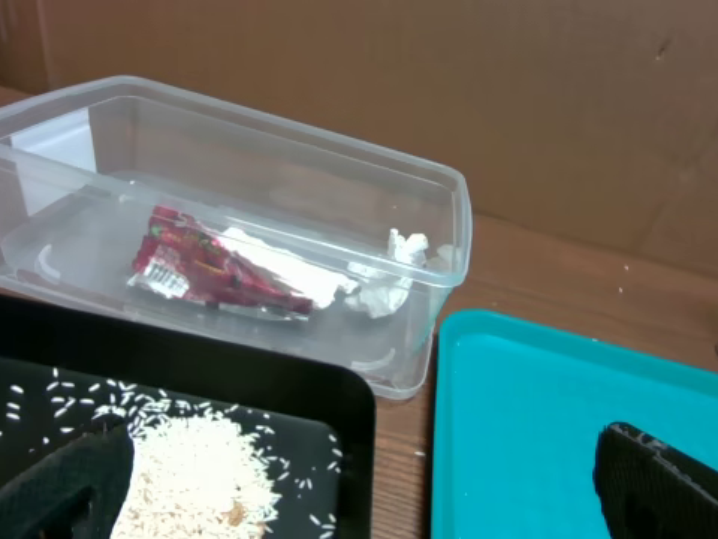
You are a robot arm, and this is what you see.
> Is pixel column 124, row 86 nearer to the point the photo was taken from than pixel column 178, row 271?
no
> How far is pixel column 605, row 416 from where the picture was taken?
about 35.4 cm
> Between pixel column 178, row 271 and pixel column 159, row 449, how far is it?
about 11.1 cm
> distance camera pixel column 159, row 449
about 25.4 cm
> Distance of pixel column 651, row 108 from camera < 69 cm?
yes
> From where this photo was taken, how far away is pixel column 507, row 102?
about 54.5 cm
